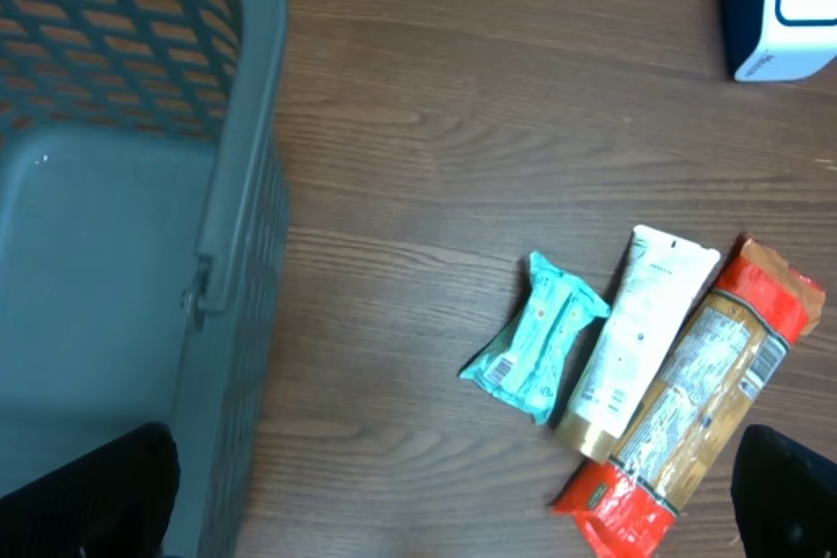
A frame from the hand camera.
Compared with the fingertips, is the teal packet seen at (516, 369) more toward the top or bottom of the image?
top

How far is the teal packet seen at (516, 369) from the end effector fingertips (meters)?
around 0.356 meters

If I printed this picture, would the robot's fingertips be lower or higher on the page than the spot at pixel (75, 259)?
lower

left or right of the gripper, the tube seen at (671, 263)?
right

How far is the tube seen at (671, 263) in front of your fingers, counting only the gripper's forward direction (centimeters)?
around 34.7 centimeters

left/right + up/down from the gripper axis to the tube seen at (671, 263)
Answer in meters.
0.195 meters to the right and 0.130 meters down

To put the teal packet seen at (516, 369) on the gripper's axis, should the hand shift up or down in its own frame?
down

